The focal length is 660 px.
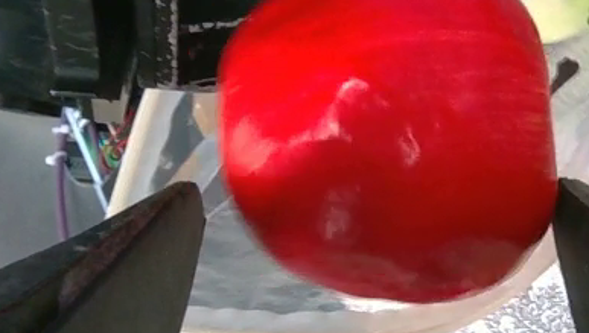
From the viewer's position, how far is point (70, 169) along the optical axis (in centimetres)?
58.7

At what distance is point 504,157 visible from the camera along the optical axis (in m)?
0.120

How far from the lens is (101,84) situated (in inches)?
6.41

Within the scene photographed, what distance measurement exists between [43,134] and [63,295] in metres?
0.558

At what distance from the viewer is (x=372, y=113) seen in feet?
0.384

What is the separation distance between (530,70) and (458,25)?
0.71 inches

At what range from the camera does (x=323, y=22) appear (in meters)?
0.127

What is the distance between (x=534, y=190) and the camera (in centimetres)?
12.4

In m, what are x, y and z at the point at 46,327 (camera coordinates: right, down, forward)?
(-0.030, 0.020, 0.088)

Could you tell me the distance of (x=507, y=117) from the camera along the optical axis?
0.394 feet

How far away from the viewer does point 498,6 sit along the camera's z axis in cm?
12.6

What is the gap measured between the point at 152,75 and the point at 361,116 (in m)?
0.080

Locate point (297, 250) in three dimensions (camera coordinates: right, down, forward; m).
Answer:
(0.001, 0.016, 0.130)

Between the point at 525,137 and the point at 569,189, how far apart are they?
0.056 ft

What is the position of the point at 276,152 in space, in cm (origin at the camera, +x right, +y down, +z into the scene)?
(-0.3, -0.3, 12.4)

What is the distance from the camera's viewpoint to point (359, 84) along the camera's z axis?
0.118m

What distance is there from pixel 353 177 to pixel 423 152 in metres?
0.013
